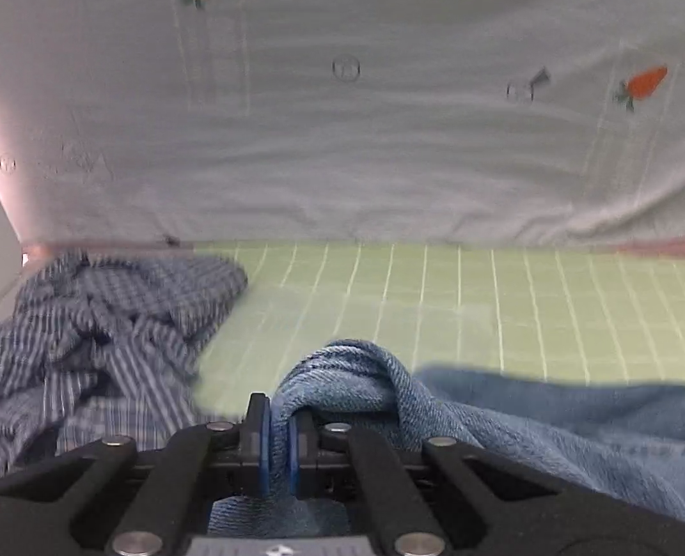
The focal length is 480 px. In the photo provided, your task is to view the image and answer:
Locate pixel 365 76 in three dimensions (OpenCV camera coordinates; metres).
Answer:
(0.031, -0.229, 0.507)

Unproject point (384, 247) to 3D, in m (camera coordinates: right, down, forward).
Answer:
(0.051, -0.037, 0.580)

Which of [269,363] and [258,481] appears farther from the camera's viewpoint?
[269,363]

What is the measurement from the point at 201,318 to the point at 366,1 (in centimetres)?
37.6

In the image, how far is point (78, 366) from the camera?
384 millimetres

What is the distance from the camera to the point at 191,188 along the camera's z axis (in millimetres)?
636

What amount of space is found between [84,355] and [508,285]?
1.413 feet

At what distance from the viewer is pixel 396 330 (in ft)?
1.481

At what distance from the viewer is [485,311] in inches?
17.97

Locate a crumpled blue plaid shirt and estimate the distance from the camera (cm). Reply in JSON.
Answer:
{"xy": [94, 346], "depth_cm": 39.4}

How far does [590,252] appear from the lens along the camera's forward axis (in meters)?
0.513

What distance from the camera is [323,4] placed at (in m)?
0.449

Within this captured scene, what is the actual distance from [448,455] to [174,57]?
56.9 centimetres

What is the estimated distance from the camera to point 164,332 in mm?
437

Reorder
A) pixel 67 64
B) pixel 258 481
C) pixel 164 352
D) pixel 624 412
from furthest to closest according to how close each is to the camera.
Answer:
pixel 67 64 > pixel 164 352 > pixel 624 412 > pixel 258 481

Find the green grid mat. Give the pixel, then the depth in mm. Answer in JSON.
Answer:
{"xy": [503, 301], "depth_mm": 465}

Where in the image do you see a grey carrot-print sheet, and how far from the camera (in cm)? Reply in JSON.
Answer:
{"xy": [343, 52], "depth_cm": 49.2}

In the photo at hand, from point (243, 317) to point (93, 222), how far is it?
37.0cm

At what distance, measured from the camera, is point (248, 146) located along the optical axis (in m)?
0.592

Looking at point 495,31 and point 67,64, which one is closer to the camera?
point 495,31
